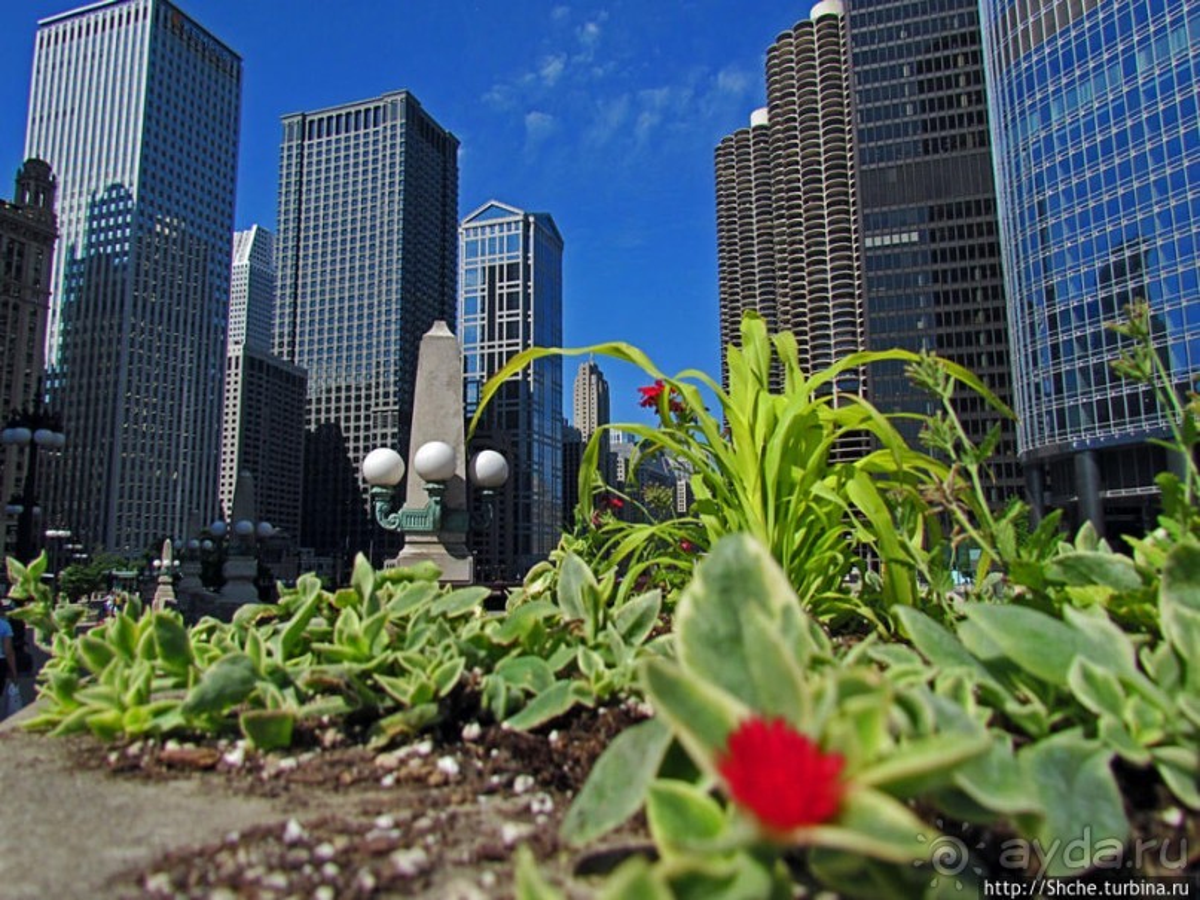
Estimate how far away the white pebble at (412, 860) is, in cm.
134.7
